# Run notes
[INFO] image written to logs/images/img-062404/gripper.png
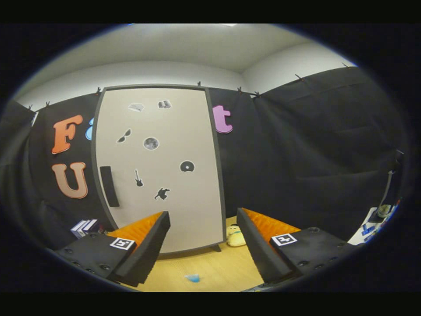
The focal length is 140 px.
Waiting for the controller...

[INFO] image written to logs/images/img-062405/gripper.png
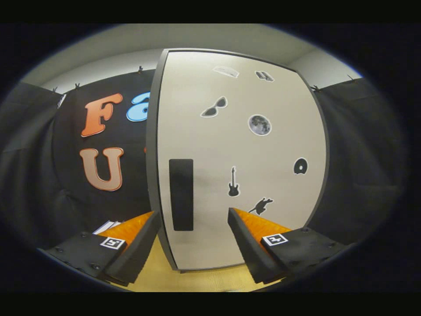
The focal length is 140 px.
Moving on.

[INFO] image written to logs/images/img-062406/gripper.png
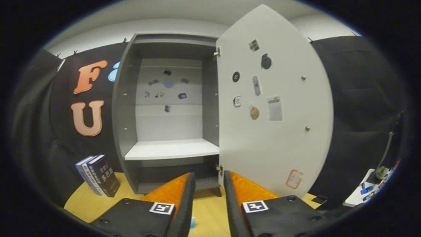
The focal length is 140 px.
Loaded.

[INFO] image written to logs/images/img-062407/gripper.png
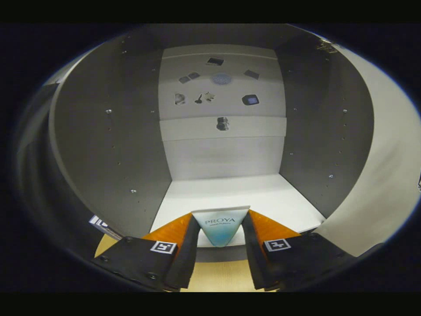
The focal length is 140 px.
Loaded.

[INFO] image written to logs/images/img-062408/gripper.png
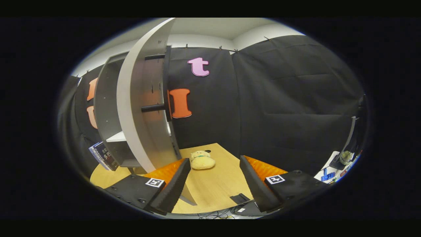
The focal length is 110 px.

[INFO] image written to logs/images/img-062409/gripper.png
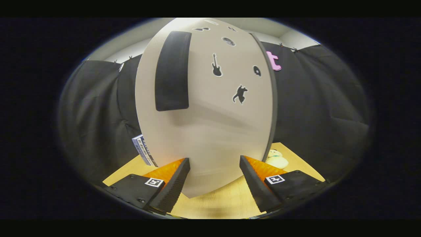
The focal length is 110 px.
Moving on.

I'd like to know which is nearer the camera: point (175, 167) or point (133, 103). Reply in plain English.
In this photo, of point (175, 167) and point (133, 103), the one closer to the camera is point (175, 167).
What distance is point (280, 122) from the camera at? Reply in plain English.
Point (280, 122) is at a depth of 33.1 in.
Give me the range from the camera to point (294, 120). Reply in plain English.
From the look of it, point (294, 120) is 32.0 in from the camera.
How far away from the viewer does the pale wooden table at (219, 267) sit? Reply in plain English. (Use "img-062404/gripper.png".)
The estimated depth of the pale wooden table at (219, 267) from the camera is 16.8 in.
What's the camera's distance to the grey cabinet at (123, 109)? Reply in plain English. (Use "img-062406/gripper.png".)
The camera is separated from the grey cabinet at (123, 109) by 18.2 in.
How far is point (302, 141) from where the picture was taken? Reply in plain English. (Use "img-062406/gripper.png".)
The z-distance from the camera to point (302, 141) is 8.2 in.
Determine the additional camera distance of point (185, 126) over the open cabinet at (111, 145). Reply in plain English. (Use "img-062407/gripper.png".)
The distance from the camera to point (185, 126) minus the distance to the open cabinet at (111, 145) comes out to 8.9 in.
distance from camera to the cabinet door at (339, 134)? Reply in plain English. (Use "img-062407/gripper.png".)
In camera coordinates, the cabinet door at (339, 134) has a depth of 7.0 in.
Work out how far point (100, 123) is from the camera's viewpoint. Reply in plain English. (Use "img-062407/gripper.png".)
Point (100, 123) lies at roughly 6.1 in from the camera.
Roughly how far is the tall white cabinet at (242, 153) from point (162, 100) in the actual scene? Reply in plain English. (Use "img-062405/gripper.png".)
The direct distance between the tall white cabinet at (242, 153) and point (162, 100) works out to 6.9 in.
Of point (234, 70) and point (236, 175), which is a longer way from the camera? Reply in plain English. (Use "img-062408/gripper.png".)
Looking at point (234, 70) and point (236, 175), the one further back is point (234, 70).
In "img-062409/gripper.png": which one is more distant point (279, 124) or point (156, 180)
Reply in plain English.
Between point (279, 124) and point (156, 180), the one lying at greater depth is point (279, 124).
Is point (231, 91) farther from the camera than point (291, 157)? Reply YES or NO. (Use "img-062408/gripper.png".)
YES
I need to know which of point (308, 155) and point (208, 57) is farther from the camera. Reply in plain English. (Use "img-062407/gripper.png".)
Measured from the camera, the farther of point (308, 155) and point (208, 57) is point (208, 57).
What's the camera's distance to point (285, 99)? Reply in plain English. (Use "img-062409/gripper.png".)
From the lens, point (285, 99) is about 30.7 in away.
